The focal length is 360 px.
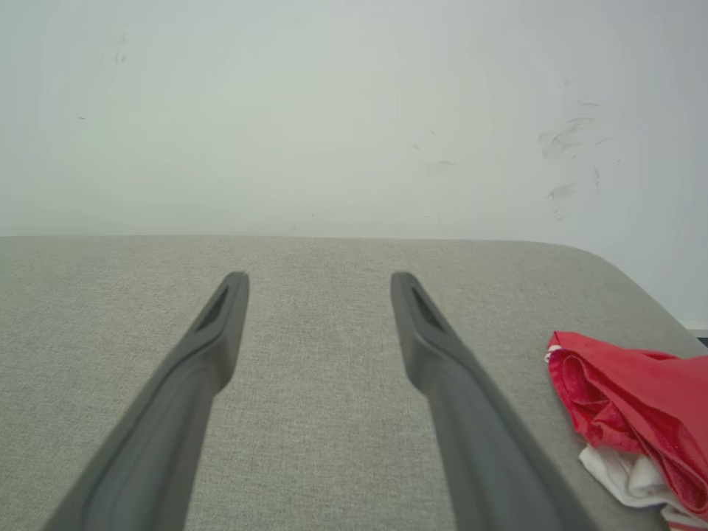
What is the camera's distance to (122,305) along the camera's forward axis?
366mm

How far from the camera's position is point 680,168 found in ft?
2.081

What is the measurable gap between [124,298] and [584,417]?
0.442 m

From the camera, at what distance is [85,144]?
0.626 meters

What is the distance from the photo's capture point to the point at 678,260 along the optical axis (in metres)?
0.725

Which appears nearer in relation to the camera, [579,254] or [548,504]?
[548,504]

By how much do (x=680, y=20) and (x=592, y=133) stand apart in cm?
18.1

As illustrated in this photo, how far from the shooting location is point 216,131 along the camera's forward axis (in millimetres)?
617

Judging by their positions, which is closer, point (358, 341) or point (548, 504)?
point (548, 504)

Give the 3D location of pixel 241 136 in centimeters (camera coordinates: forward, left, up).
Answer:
(62.1, 20.1, 23.2)

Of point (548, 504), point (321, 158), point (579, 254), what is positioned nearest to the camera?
point (548, 504)

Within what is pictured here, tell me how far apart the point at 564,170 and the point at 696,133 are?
0.202 meters

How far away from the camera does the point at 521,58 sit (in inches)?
22.17

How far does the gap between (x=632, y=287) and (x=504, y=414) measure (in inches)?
19.59

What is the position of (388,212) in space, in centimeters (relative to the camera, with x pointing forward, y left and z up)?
(69.2, -6.3, 10.2)

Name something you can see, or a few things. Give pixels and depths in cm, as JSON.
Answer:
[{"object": "garment", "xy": [664, 420], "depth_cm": 23.4}]

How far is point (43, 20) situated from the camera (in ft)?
1.722

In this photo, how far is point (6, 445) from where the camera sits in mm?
232
